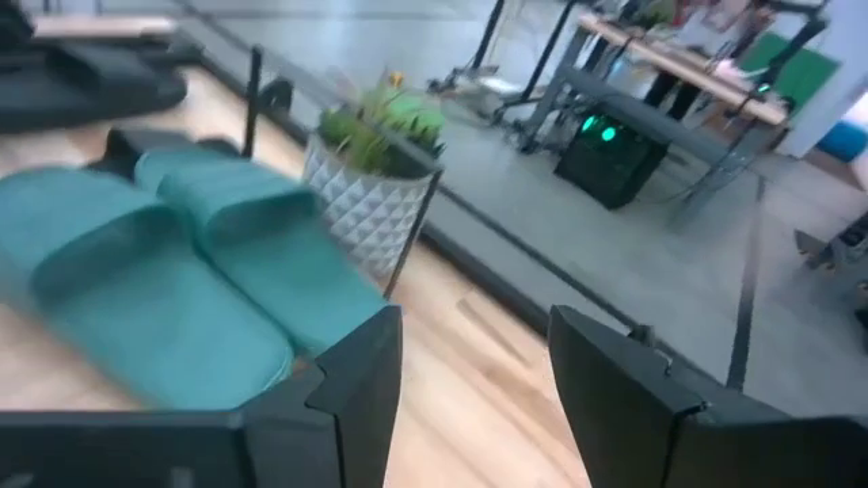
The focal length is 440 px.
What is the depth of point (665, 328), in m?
2.014
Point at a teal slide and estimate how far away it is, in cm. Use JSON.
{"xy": [103, 271], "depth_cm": 27.9}
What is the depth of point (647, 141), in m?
2.525
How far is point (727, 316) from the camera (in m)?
2.267
